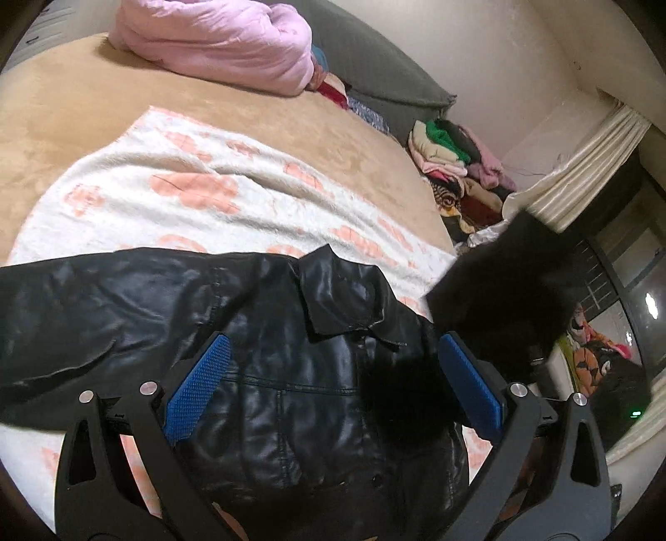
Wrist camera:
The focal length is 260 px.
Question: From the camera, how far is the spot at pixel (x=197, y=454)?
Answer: 15.4 cm

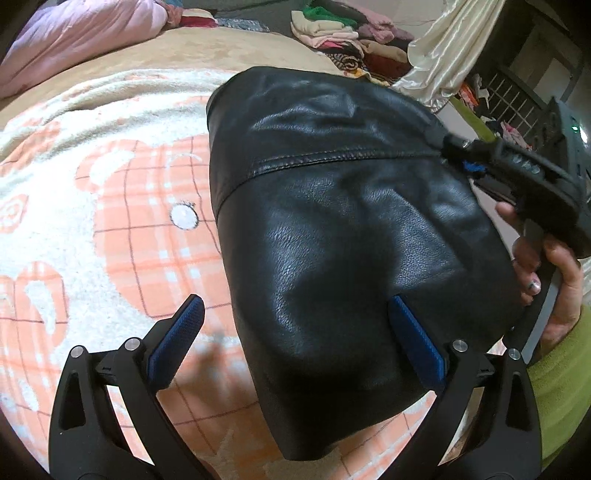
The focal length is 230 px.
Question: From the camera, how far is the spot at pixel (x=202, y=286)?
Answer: 16.2 cm

